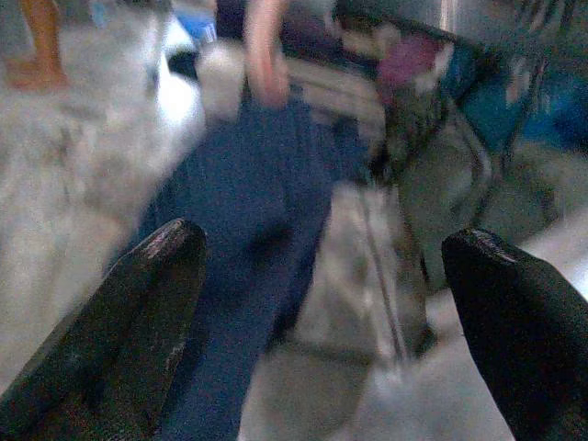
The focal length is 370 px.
> I'm checking: pixel (x=138, y=289) further than 3 cm from the camera? Return a boolean.
True
> In the actual world, pixel (x=493, y=335) is how far from pixel (x=92, y=175)? Measure in cm. Reply in plain English.
roughly 129.5 cm
> Given pixel (x=92, y=175) and pixel (x=341, y=395), return the one farther from the camera. Reply in plain English.
My answer is pixel (x=92, y=175).
> i need the depth for pixel (x=539, y=390)
Measure in cm. Reply in plain English.
6.5 cm, roughly.
> is pixel (x=493, y=335) behind pixel (x=309, y=401) depth-wise
Return a boolean.
False
